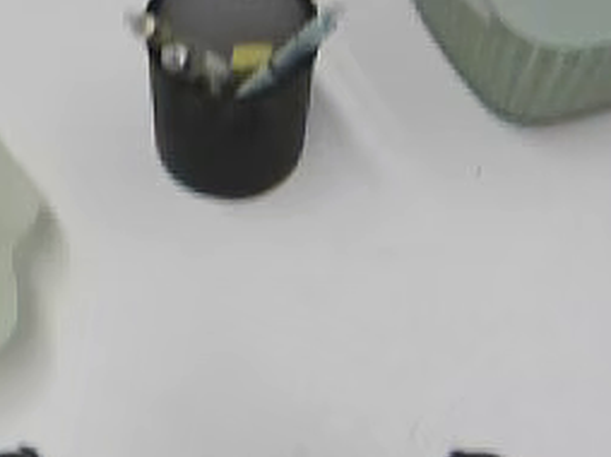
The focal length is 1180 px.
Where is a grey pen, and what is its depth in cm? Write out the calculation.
Position in the image: (323, 22)
Edges: (242, 97), (341, 9)
Size in pixels = sqrt((341 - 242)**2 + (97 - 9)**2) = 132 px
True size ~ 5.7 cm
Depth = focal length * true size / size in pixels = 1180 * 5.7 / 132 = 51.0 cm
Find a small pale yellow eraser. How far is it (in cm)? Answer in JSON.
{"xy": [248, 56], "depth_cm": 53.8}
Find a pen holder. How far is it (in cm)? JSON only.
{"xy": [227, 147], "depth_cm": 55.8}
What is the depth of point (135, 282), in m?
0.578
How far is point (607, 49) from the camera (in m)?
0.541
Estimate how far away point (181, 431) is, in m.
0.543
